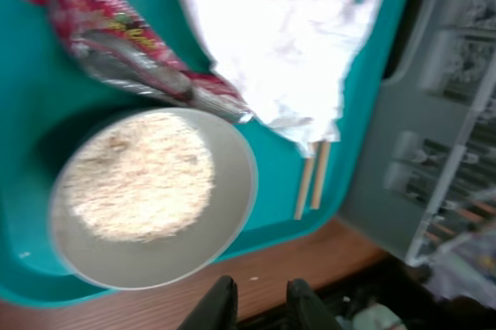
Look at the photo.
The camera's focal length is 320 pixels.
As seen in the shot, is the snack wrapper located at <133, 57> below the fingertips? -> No.
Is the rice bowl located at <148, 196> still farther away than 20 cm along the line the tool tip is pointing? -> No.
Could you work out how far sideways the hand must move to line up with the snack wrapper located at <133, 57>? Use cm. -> 6 cm left.
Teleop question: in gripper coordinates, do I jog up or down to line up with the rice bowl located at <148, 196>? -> Down.
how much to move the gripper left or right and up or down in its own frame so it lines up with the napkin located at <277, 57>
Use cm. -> 1 cm right, then 5 cm up.
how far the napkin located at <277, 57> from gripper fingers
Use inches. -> 6 in.
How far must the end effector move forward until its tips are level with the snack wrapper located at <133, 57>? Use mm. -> 83 mm.
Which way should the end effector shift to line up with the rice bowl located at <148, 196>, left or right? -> Left.
